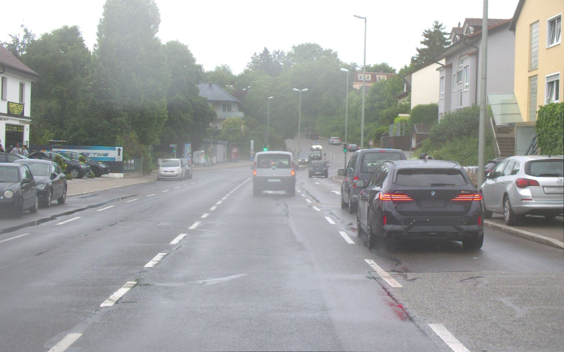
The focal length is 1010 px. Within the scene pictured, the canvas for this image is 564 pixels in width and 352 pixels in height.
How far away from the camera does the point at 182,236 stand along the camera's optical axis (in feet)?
64.7

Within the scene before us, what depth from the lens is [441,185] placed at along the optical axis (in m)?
15.9

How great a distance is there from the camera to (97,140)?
7268cm

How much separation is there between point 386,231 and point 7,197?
42.8 feet

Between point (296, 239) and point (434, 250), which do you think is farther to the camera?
point (296, 239)

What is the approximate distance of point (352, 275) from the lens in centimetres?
1352

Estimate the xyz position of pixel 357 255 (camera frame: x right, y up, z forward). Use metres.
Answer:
(1.23, -1.32, 16.09)

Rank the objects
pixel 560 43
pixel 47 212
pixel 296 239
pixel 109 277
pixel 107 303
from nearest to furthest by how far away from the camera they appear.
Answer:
pixel 107 303, pixel 109 277, pixel 296 239, pixel 47 212, pixel 560 43

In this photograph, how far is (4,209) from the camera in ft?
83.8

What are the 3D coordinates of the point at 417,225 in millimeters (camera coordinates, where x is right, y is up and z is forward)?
(2125, -818, 15529)

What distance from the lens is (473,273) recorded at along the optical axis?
1353 cm

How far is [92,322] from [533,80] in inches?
1880

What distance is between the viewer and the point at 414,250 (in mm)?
15651

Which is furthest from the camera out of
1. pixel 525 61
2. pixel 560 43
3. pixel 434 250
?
pixel 525 61

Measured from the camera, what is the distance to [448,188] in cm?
1575

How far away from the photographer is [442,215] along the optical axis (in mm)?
15692

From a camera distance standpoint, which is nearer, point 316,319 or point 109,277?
point 316,319

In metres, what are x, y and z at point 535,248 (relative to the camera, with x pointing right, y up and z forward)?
(4.39, -1.30, 17.30)

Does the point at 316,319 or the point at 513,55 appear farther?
the point at 513,55

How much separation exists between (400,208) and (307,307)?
5533mm

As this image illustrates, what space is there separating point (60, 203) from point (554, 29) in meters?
29.0

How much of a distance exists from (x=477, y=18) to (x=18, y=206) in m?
50.7

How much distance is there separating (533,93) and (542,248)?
38442 millimetres
